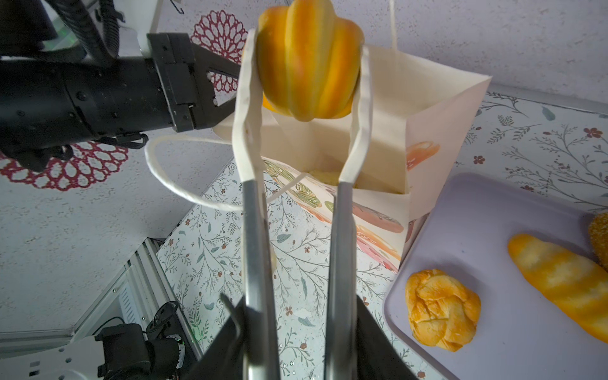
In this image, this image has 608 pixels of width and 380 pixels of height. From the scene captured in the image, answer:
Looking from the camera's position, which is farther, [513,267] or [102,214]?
[102,214]

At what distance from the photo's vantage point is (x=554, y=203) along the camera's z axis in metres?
0.301

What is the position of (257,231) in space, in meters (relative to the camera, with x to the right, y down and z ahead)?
(-0.016, 0.016, 0.078)

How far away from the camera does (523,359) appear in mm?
252

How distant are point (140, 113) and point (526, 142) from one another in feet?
1.747

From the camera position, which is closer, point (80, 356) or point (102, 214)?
point (80, 356)

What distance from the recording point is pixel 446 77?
15.0 centimetres

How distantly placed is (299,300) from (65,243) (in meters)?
0.545

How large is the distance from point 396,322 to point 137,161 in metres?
0.622

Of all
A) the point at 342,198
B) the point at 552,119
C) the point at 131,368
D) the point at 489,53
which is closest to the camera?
the point at 342,198

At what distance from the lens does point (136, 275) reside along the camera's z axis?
1.837 feet

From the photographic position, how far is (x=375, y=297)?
33.8cm

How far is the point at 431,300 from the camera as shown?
27.7cm

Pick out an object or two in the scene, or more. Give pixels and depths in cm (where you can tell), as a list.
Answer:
- knotted bun (440,309): 26.8 cm
- lilac tray (493,213): 32.3 cm
- ridged golden bread (307,62): 10.2 cm
- seeded bun (600,233)
- long loaf (559,273)

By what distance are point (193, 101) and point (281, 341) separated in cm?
36.9

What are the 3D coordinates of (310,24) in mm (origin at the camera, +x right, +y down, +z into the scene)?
(4, -70, 99)

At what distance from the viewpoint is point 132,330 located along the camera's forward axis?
1.117 feet

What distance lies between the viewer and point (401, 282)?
329mm
